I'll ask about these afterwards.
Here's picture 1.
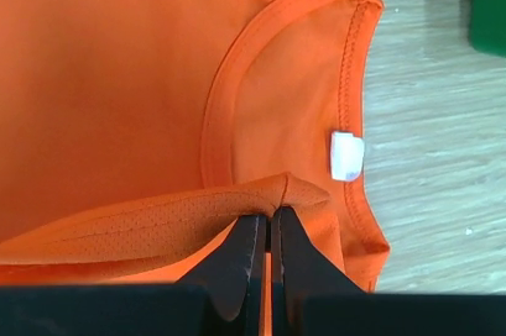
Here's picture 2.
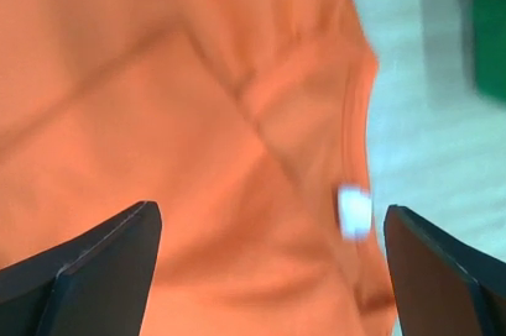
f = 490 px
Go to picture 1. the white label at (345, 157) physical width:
0.018 metres
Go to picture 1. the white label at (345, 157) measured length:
0.027 metres
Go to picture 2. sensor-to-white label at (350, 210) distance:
0.260 metres
